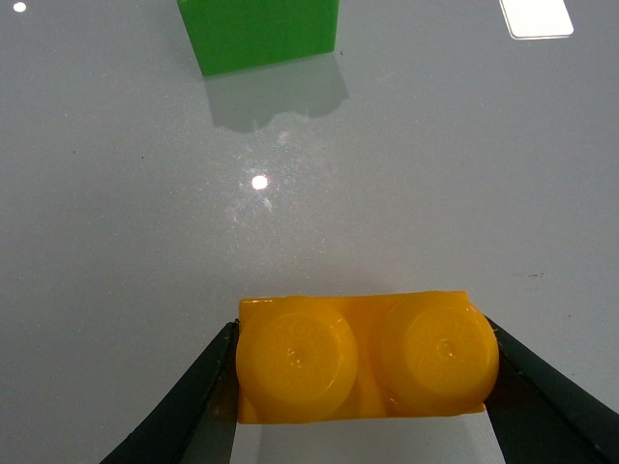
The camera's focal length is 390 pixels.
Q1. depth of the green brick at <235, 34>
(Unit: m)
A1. 0.167 m

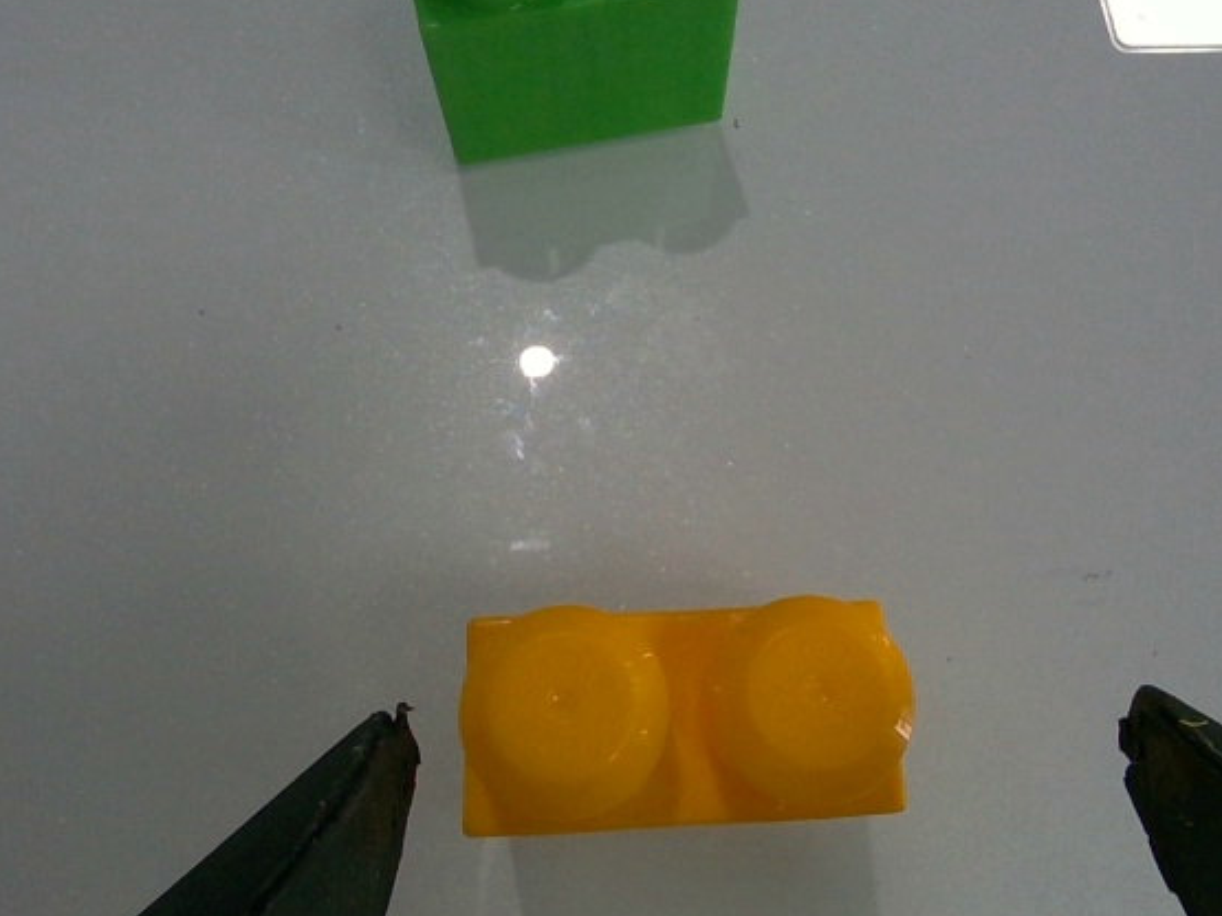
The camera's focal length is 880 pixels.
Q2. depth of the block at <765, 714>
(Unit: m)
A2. 0.112 m

